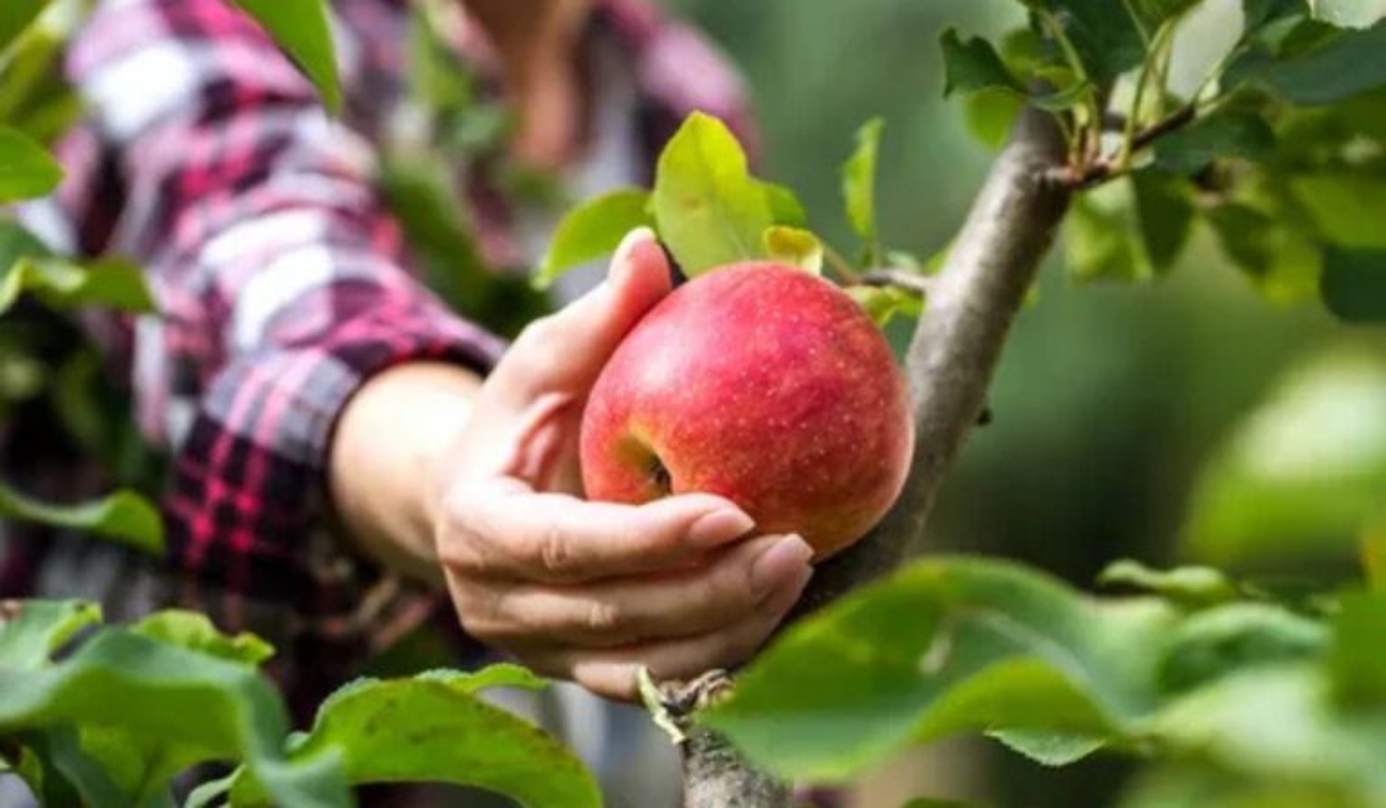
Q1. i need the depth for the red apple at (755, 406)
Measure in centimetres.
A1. 84.2

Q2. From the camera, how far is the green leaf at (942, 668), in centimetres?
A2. 64.0

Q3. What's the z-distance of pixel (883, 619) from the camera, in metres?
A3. 0.637

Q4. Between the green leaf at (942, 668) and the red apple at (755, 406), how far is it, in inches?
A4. 8.2

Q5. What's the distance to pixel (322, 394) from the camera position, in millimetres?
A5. 1239

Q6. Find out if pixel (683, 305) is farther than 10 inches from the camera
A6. yes

